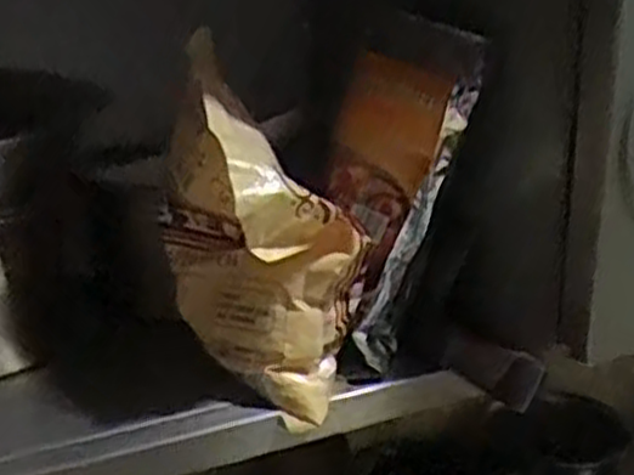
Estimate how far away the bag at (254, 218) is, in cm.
54.9
